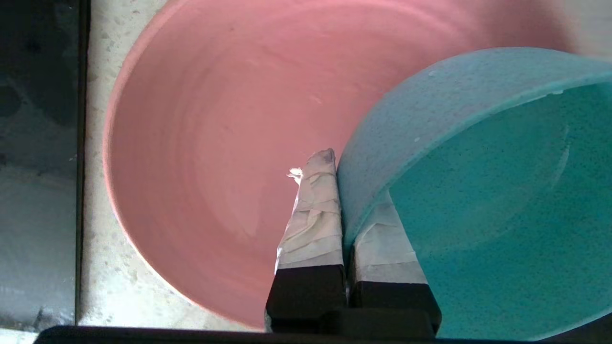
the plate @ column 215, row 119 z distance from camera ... 18.7 cm
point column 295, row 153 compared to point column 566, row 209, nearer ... point column 566, row 209
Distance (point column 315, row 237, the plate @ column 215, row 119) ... 12.3 cm
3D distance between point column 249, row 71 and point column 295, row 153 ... 5.6 cm
